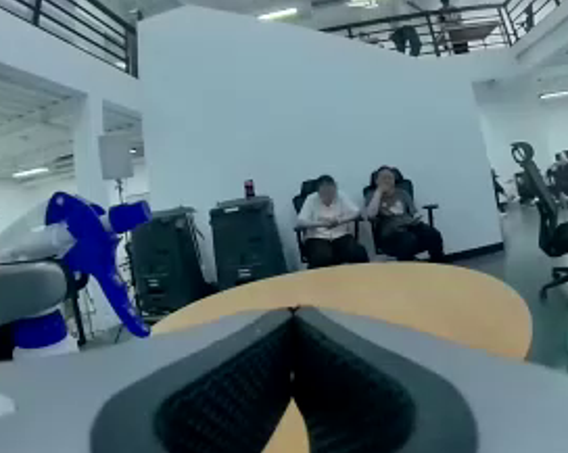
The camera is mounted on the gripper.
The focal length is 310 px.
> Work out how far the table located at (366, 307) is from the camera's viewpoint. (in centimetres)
I'd say 73.0 centimetres.
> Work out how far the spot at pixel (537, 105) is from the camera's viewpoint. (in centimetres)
I'd say 366.9 centimetres.
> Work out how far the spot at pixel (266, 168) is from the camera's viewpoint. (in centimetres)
I'd say 274.4 centimetres.
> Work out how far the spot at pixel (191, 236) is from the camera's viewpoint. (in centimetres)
I'd say 255.7 centimetres.
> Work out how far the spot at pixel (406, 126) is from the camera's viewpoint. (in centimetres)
I'd say 259.6 centimetres.
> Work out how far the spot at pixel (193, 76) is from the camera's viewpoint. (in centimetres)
I'd say 276.5 centimetres.
